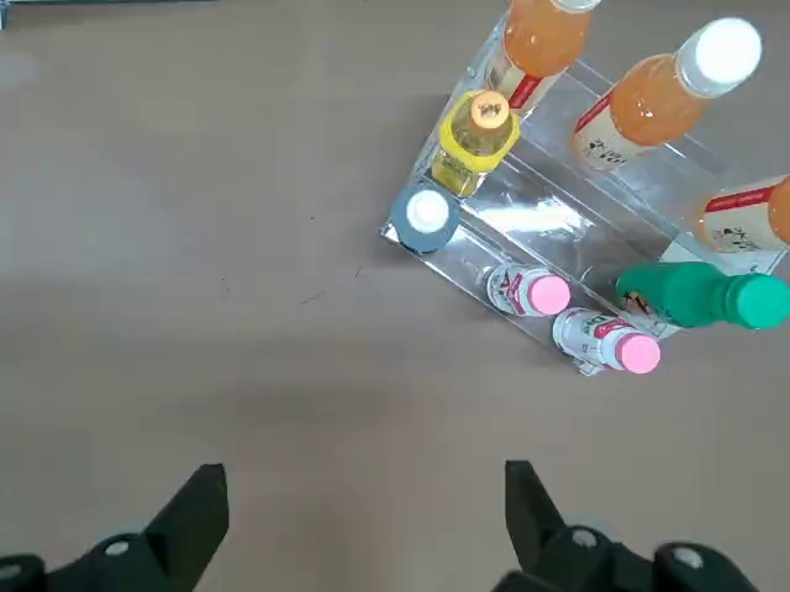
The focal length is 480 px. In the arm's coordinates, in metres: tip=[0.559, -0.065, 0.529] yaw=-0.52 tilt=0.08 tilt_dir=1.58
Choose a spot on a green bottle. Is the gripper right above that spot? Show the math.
Green bottle: pixel (689, 295)
Spot straight below the gripper: (407, 319)
Offset right in the image ≈ 0.264 m
Offset up in the image ≈ 0.042 m
Image right, in the arm's axes = (cos(yaw), sin(yaw)) = (cos(-0.52), sin(-0.52)) = (0.868, -0.497)
Image up, in the arm's axes = (-sin(yaw), cos(yaw)) = (0.497, 0.868)
Move = offset right × image right + offset up × image up = 0.264 × (0.868, -0.497) + 0.042 × (0.497, 0.868) = (0.250, -0.095) m
Goal = tip + move = (0.559, -0.065) + (0.250, -0.095) = (0.809, -0.160) m
Length of the move = √(0.250² + (-0.095)²) = 0.267 m
Lined up (within 0.02 m)? 0.267 ≥ 0.02, so no
